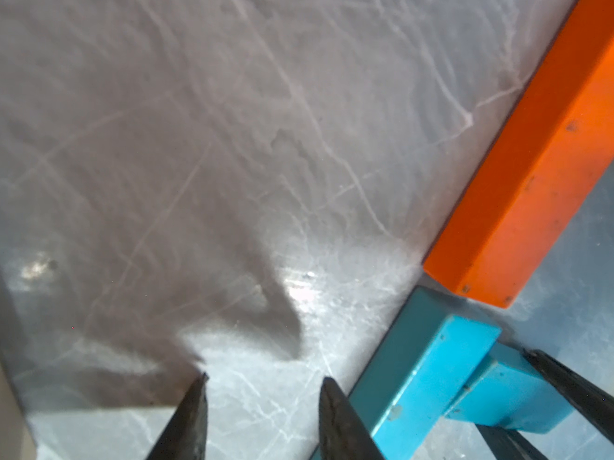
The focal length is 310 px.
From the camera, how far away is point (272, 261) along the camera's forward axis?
0.085 metres

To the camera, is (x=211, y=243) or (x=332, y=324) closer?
(x=211, y=243)

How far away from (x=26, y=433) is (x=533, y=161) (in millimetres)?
149

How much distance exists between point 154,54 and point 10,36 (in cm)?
2.3

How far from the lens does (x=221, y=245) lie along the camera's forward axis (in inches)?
3.02

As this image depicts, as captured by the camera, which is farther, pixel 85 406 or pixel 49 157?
pixel 85 406

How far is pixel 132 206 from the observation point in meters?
0.064

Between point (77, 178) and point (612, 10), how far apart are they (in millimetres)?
128

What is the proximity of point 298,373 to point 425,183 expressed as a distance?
0.070 metres

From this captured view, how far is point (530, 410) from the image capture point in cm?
15.0

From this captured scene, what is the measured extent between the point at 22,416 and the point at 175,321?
4.5cm

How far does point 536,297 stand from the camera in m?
0.147

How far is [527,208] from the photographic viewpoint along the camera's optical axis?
9.5 cm

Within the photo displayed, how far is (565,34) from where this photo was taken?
90mm

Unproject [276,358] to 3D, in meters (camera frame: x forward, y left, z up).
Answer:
(0.101, 0.010, -0.038)

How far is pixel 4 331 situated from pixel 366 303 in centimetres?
9.8

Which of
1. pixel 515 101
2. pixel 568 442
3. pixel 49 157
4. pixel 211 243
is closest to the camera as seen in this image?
pixel 49 157

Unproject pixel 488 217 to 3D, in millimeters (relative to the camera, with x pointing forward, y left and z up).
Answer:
(95, -50, 4)

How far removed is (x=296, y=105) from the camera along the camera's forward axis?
0.071 metres

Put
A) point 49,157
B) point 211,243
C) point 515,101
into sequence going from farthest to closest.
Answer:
point 515,101 > point 211,243 > point 49,157

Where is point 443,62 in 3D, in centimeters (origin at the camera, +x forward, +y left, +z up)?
(8.2, -3.3, 4.0)

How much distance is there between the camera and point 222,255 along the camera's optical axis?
78mm

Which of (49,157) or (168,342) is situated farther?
(168,342)
